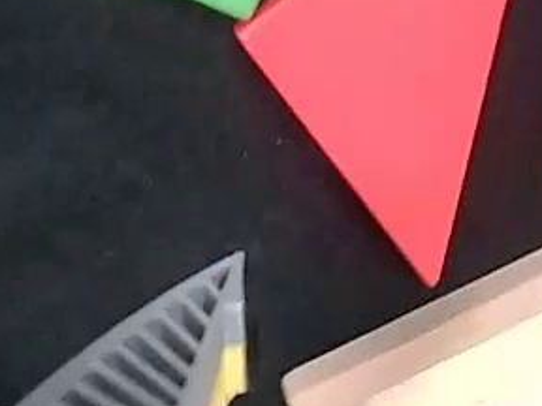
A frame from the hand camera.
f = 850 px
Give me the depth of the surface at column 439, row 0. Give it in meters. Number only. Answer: 0.155
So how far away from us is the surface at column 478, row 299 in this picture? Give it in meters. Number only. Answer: 0.186
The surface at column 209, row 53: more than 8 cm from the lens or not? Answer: Yes
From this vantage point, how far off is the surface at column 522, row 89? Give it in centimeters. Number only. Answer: 17.4
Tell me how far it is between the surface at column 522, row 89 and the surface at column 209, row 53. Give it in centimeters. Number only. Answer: 6.5
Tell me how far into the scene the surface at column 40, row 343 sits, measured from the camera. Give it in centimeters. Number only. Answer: 18.0
